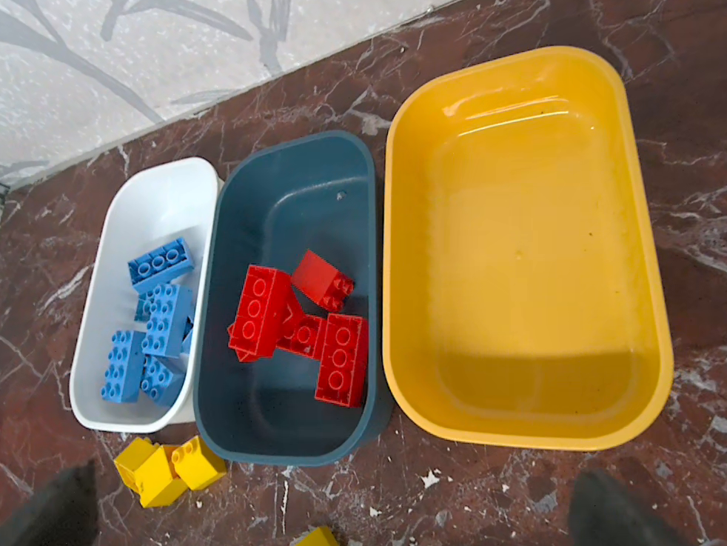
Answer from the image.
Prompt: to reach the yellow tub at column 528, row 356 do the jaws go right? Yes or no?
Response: Yes

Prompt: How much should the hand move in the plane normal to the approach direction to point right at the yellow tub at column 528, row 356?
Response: You'd move 0.140 metres right and 0.157 metres down.

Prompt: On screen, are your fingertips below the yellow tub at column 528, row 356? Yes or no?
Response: Yes.

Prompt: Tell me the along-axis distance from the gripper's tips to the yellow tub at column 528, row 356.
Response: Estimated 0.207 metres.

